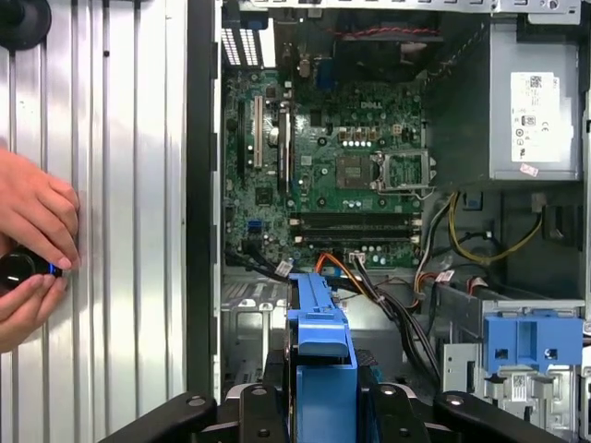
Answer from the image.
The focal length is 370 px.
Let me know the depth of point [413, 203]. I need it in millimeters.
455 millimeters.
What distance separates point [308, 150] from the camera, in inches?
17.9 inches.
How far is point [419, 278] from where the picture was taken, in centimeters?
43.9 centimeters.
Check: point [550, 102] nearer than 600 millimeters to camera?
Yes.
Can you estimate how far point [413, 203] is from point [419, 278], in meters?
0.092 meters.
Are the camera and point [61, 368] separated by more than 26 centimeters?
Yes.
